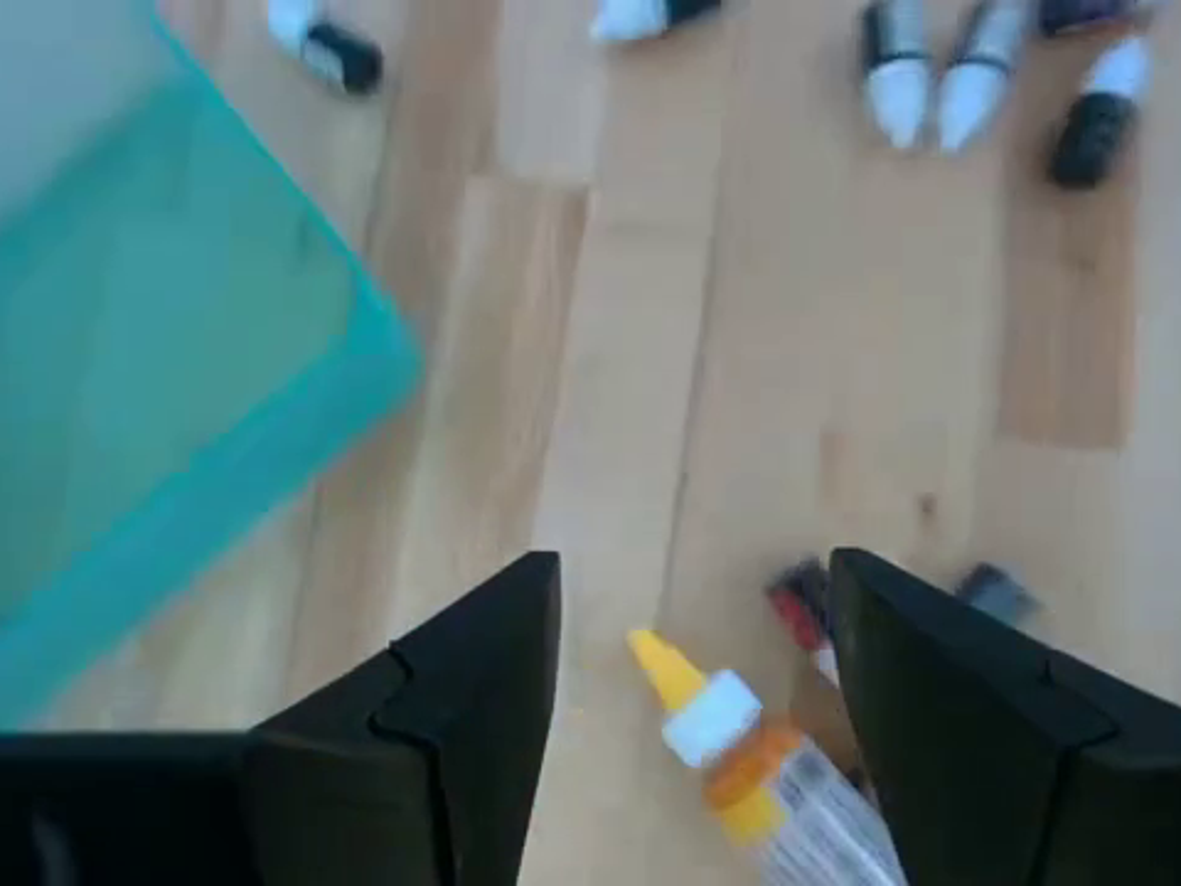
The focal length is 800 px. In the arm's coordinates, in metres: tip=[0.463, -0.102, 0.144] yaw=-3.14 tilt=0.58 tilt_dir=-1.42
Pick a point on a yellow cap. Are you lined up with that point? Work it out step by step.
Yellow cap: pixel (675, 675)
Going straight down, the gripper lands at: (704, 614)
Error right in the picture: about -0.008 m
Error up in the picture: about -0.017 m
Picture right, in the arm's axes = (cos(yaw), sin(yaw)) = (cos(-3.14), sin(-3.14)) = (-1.000, -0.002)
Picture up, in the arm's axes = (-sin(yaw), cos(yaw)) = (0.002, -1.000)
Move = error right * picture right + error up * picture up = -0.008 * (-1.000, -0.002) + (-0.017) * (0.002, -1.000) = (0.008, 0.017) m
New position = tip + move = (0.463, -0.102) + (0.008, 0.017) = (0.471, -0.085) m
Length of the move = sqrt(0.008^2 + 0.017^2) = 0.019 m
Lined up (within 0.02 m)? 0.019 < 0.02, so yes
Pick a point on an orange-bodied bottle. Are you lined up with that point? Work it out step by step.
Orange-bodied bottle: pixel (783, 801)
Going straight down, the gripper lands at: (704, 614)
Error right in the picture: about 0.020 m
Error up in the picture: about -0.048 m
Picture right, in the arm's axes = (cos(yaw), sin(yaw)) = (cos(-3.14), sin(-3.14)) = (-1.000, -0.002)
Picture up, in the arm's axes = (-sin(yaw), cos(yaw)) = (0.002, -1.000)
Move = error right * picture right + error up * picture up = 0.020 * (-1.000, -0.002) + (-0.048) * (0.002, -1.000) = (-0.020, 0.048) m
New position = tip + move = (0.463, -0.102) + (-0.020, 0.048) = (0.443, -0.054) m
Length of the move = sqrt((-0.020)^2 + 0.048^2) = 0.052 m
Lined up (within 0.02 m)? 0.052 >= 0.02, so no
